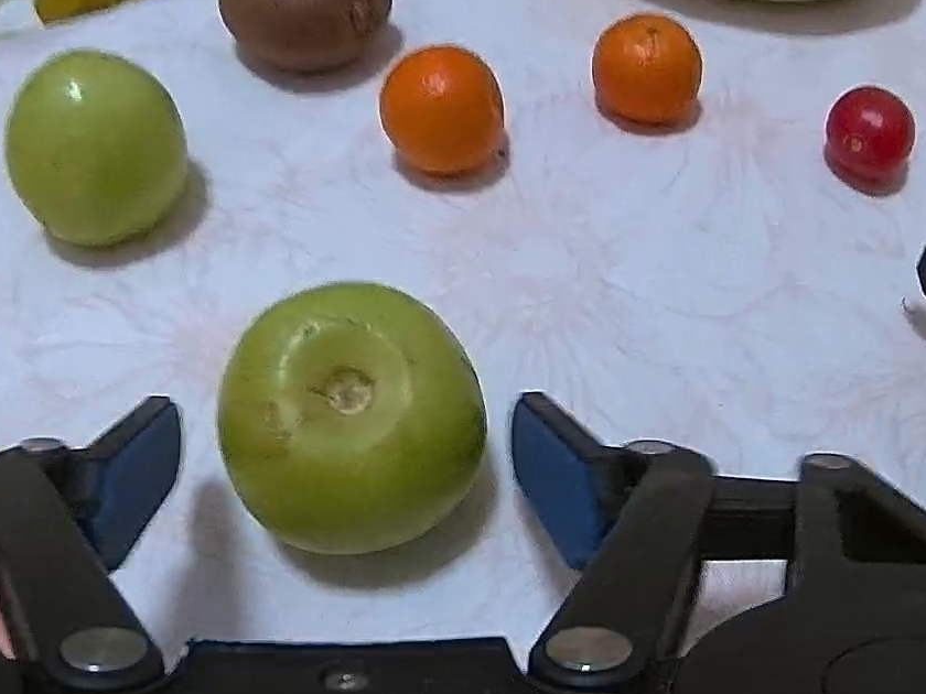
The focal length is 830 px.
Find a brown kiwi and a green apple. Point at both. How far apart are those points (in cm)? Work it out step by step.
Brown kiwi: at (304, 4), depth ~ 26.0 cm
Green apple: at (352, 414), depth ~ 13.9 cm
Difference in the image plane ~ 10.5 cm
Depth difference = 26.0 - 13.9 = 12.1 cm
Straight-line distance = sqrt(difference in the image plane**2 + depth difference**2) = sqrt(10.5**2 + 12.1**2) = 16.0 cm
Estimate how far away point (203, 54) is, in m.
0.301
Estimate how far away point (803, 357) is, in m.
0.183
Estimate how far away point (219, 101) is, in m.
0.279
